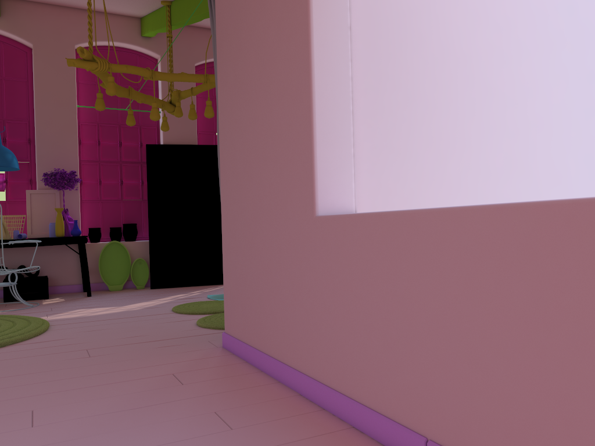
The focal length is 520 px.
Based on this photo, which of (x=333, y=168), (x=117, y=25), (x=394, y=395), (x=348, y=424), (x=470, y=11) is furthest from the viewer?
(x=117, y=25)

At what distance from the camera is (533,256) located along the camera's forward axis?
56.1 inches

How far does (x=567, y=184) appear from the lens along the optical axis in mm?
3499

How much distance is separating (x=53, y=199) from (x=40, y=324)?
3.14 metres

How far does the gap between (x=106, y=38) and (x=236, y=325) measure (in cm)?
593

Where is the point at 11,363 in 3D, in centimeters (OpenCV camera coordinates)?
(-194, 91, 350)

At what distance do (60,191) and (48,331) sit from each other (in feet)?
11.0

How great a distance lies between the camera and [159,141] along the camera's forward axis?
27.0 feet

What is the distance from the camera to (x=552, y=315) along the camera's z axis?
1.38 meters

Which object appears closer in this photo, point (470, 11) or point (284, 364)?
point (284, 364)

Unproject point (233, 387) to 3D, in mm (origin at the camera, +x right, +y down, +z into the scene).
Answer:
(-352, 871, 2825)

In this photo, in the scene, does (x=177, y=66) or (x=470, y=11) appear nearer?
(x=470, y=11)

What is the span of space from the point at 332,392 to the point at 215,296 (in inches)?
163

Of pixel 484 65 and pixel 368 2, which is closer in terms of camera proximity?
pixel 368 2

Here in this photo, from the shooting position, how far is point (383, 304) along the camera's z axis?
6.70ft

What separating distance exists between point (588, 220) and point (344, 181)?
1421 mm

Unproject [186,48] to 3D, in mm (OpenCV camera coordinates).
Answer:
(-1768, -2884, 8230)

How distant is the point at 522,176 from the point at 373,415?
1978mm

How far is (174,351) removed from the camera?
3.71 m

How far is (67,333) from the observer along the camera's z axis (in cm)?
445

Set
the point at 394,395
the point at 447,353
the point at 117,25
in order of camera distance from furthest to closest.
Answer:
1. the point at 117,25
2. the point at 394,395
3. the point at 447,353

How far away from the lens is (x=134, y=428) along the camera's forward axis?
2.28 metres

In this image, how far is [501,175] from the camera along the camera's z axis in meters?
3.21
